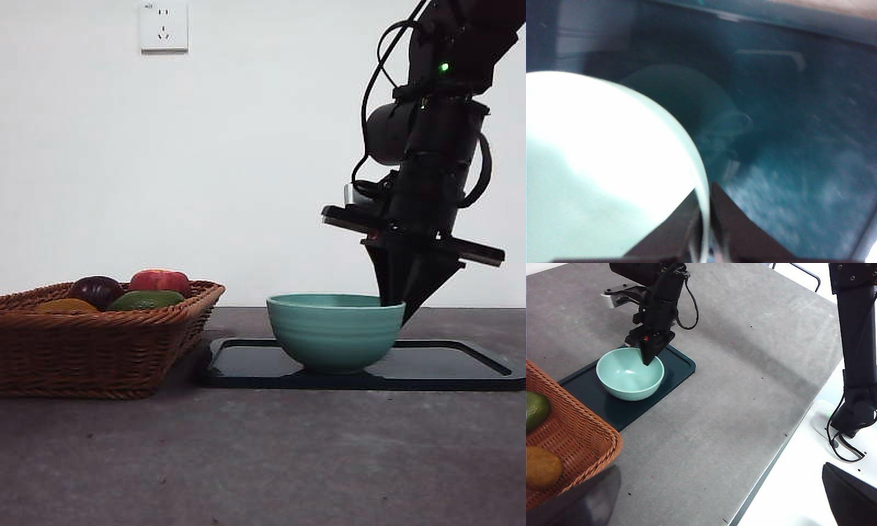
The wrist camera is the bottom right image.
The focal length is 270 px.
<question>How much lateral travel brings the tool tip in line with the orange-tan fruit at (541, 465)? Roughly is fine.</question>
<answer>256 millimeters left</answer>
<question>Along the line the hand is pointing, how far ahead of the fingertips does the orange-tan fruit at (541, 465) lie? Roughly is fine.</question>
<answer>about 226 millimeters</answer>
